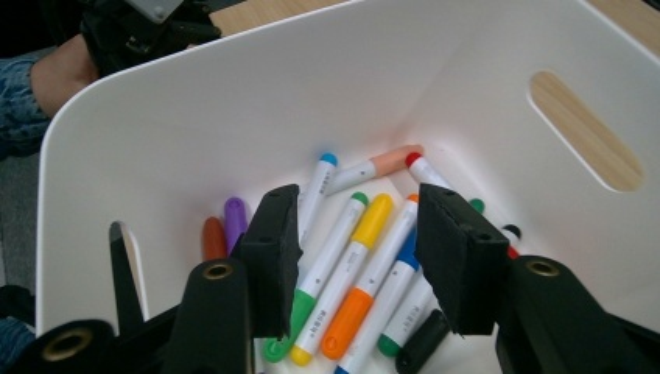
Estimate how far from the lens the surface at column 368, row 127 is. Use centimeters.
Approx. 26.4 cm
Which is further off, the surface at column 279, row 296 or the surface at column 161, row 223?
The surface at column 161, row 223
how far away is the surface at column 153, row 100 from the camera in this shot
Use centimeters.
Approx. 17.2 cm
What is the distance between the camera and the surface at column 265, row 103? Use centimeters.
Approx. 20.6 cm
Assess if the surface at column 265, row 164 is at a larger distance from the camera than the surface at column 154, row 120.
Yes
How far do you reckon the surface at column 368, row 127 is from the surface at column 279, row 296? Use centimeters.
Approx. 20.9 cm
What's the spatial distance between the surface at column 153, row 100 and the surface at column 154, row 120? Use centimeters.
Approx. 1.4 cm
